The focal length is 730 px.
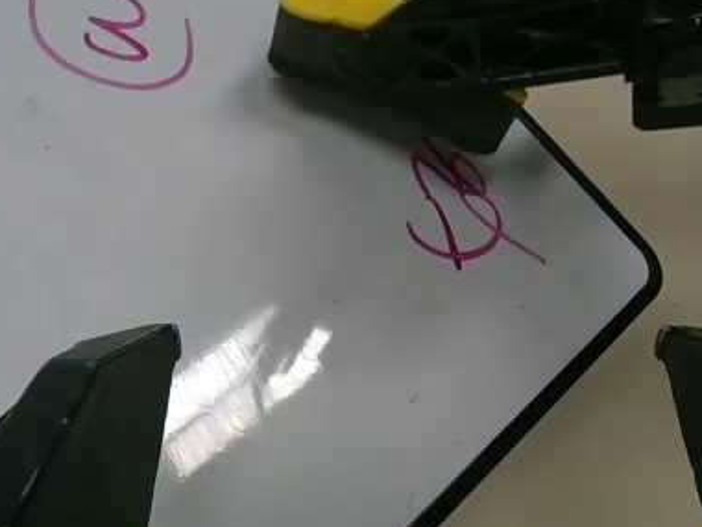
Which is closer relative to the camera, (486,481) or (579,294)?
(486,481)

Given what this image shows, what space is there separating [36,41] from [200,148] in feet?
0.165

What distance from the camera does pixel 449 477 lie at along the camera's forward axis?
169mm

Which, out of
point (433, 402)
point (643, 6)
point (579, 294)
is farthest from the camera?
point (579, 294)

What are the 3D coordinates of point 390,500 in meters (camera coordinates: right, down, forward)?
(0.009, 0.053, 0.162)

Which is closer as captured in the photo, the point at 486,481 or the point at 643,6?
the point at 643,6

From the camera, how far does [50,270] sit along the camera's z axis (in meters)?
0.160

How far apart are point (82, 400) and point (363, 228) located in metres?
0.130

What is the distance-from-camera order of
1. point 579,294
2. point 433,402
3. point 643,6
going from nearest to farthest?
point 643,6
point 433,402
point 579,294

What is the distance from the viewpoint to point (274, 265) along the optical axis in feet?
0.595

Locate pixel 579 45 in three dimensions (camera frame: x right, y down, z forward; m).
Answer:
(0.049, -0.047, 0.158)

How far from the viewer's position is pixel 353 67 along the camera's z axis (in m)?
0.185

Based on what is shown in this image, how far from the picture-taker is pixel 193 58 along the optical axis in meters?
0.205

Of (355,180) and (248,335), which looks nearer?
(248,335)

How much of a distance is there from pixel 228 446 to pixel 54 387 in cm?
8.4

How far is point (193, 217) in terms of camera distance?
0.180m

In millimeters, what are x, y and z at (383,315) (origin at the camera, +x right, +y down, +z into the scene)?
(8, 13, 186)

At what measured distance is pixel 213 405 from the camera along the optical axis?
15.8 cm

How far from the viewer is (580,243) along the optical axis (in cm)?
22.3

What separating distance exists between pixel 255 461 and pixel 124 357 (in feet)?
0.254

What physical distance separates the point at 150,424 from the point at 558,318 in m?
0.140

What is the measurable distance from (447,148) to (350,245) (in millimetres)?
52

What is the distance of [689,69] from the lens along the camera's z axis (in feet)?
0.491
